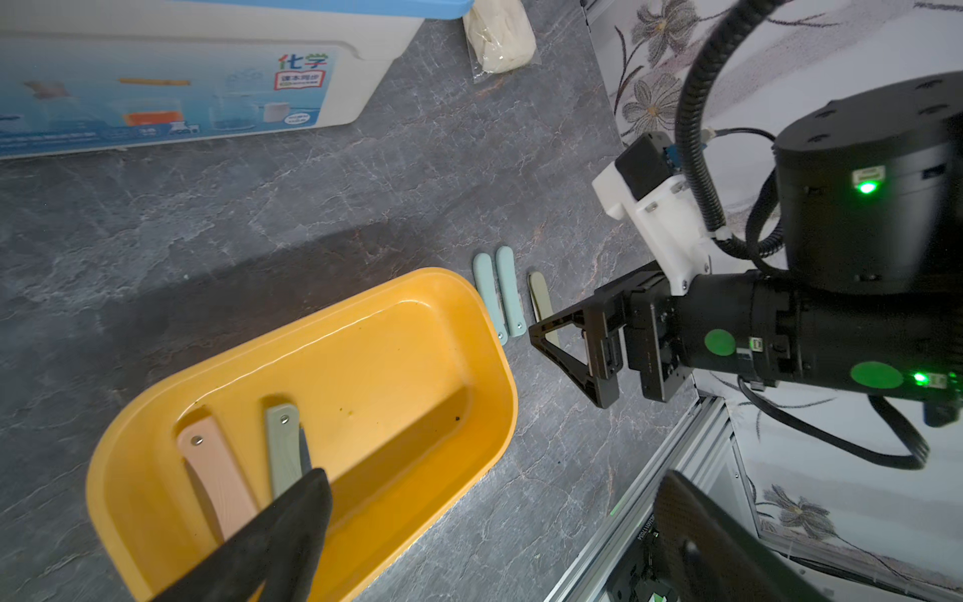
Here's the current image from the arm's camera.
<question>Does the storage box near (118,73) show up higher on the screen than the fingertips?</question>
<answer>yes</answer>
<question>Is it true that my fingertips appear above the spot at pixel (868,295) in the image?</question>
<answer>no</answer>
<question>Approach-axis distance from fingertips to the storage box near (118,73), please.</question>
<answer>~4.9 inches</answer>
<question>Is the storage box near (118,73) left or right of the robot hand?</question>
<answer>left</answer>
